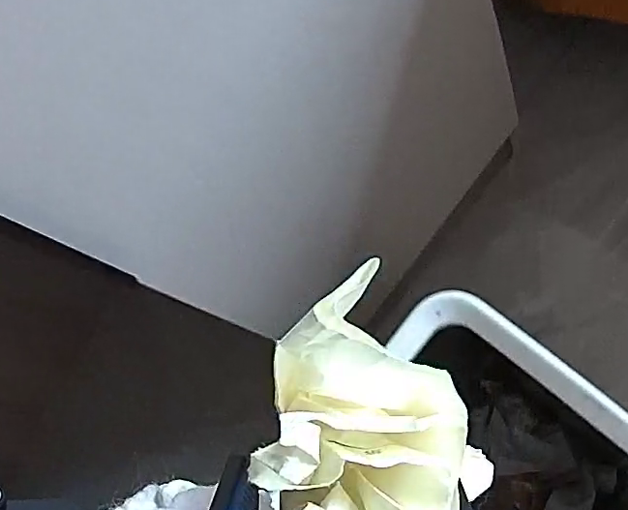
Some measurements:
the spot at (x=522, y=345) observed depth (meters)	0.323
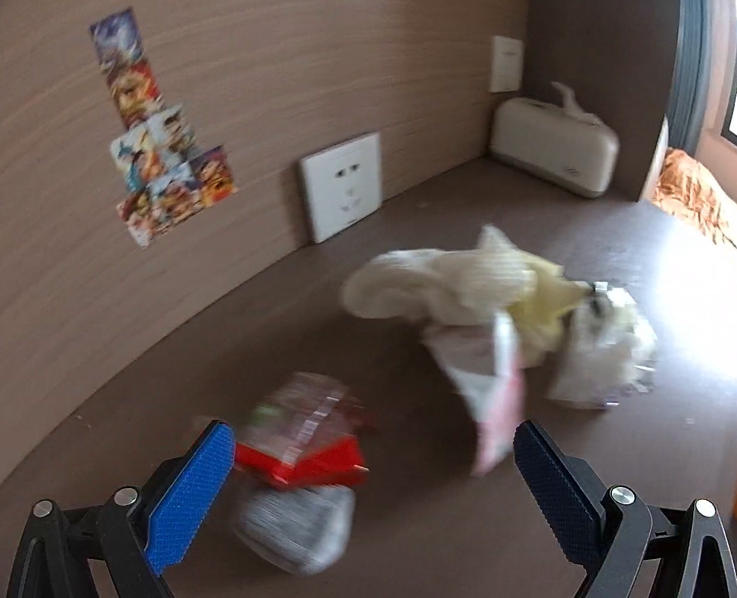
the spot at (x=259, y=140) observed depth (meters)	0.227
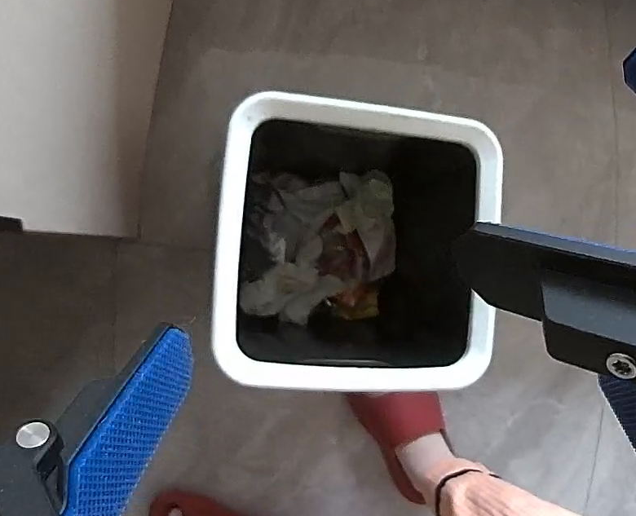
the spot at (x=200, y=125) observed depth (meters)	0.616
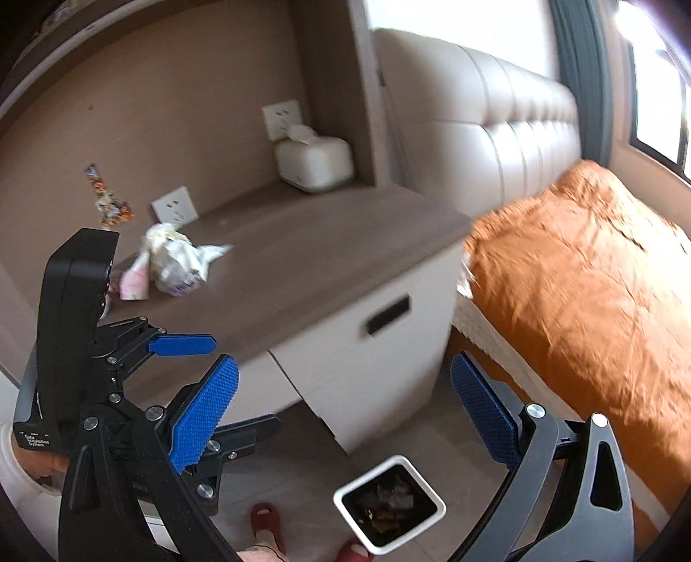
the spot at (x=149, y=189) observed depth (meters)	0.425
